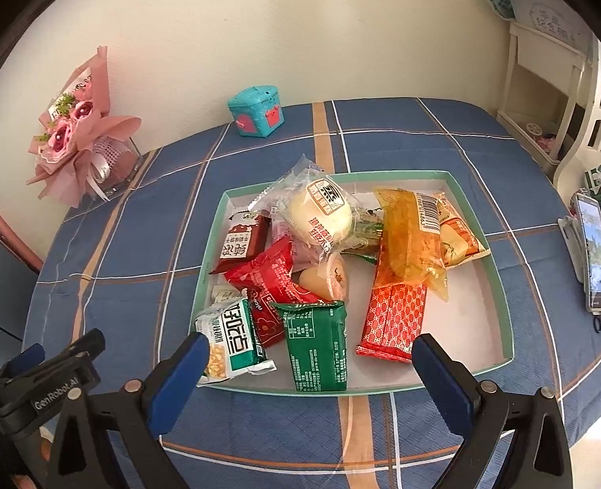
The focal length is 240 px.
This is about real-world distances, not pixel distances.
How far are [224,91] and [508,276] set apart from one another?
0.608 metres

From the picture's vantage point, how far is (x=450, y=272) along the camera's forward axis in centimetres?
21.3

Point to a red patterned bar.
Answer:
[395,320]

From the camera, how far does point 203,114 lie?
1.609 ft

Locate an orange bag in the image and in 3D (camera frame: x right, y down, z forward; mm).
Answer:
(409, 237), at (83, -7, 174)

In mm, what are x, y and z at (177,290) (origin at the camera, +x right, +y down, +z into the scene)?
(-151, 54, 269)

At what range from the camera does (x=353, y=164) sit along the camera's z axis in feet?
1.088

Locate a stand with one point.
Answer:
(573, 248)

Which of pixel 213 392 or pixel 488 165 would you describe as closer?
pixel 213 392

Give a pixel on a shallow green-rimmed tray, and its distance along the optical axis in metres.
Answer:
[494,278], 0.178 metres

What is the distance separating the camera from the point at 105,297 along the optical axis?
287 millimetres

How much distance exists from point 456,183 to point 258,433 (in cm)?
33.5

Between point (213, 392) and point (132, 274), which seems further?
point (132, 274)

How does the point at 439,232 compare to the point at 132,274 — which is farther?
the point at 132,274

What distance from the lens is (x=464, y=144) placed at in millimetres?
328

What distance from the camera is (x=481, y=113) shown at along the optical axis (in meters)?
0.398

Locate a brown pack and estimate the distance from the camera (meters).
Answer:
[241, 245], 0.252 meters

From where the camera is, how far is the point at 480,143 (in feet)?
1.073

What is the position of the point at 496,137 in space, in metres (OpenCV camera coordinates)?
(0.388, -0.226, 0.337)

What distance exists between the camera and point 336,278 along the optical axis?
20.2cm

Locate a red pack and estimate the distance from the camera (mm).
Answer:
[272, 286], 188 mm

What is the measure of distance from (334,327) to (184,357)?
0.108 metres

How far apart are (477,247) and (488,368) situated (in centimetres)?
11.5
